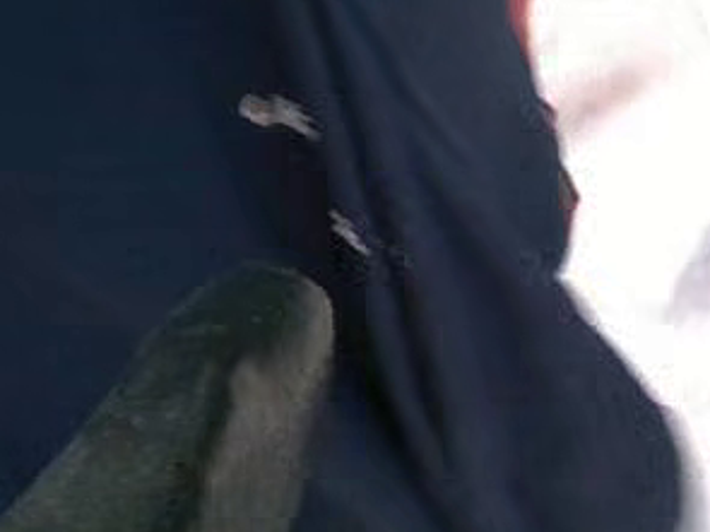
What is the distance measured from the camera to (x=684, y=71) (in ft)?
3.021

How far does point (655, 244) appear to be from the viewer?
852 mm

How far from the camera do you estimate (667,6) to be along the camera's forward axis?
95.6 centimetres

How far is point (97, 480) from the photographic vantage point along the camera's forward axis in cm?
6.7

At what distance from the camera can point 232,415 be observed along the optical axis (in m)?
0.073

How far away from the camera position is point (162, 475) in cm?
6.6

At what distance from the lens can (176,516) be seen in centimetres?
6.4

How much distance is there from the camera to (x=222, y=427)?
0.070m
